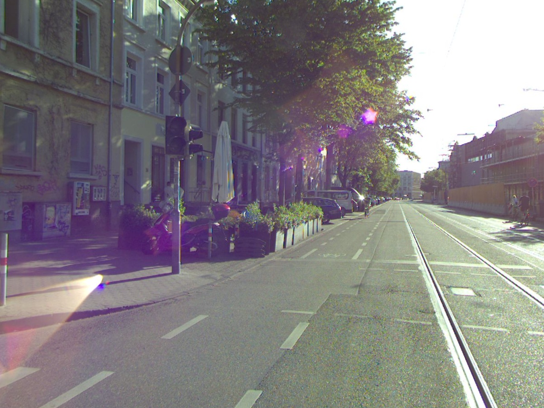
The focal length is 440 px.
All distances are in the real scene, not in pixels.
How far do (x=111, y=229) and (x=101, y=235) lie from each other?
65.4 inches

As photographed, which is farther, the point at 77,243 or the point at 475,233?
the point at 475,233

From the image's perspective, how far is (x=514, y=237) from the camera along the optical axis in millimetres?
16729

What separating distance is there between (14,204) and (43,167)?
1825mm

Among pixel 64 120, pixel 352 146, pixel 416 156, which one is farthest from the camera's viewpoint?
pixel 416 156

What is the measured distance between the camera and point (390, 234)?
17.5m

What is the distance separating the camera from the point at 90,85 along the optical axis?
14631 mm

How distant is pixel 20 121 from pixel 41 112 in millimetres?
768

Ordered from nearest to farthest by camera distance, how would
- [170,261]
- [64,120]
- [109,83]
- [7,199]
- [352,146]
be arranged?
[170,261] < [7,199] < [64,120] < [109,83] < [352,146]

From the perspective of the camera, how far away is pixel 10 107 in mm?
11567

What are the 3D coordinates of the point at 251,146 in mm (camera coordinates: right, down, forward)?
(-1429, -3799, 30576)

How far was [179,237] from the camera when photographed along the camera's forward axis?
10848 millimetres

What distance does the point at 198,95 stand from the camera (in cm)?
2401

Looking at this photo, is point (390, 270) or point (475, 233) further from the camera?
point (475, 233)

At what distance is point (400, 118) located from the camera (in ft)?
148

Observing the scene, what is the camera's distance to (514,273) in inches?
354

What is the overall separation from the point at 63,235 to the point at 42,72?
463cm

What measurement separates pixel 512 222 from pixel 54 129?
77.4 feet

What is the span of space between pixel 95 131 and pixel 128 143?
300cm

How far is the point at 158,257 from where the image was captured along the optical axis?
10295 mm

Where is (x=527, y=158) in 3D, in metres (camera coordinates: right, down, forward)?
(31.13, -5.39, 55.32)

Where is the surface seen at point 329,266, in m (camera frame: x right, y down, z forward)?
(1.26, 1.33, 9.92)

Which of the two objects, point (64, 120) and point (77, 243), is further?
point (64, 120)
